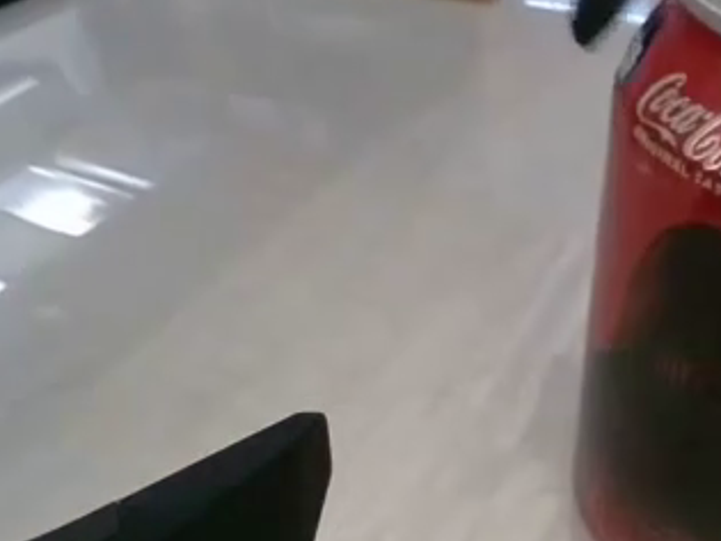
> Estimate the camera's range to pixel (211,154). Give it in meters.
0.33 m
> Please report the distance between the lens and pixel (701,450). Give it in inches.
4 in
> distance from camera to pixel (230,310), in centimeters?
25 cm
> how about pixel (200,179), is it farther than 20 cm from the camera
yes
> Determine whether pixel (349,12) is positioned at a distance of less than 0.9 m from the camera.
yes
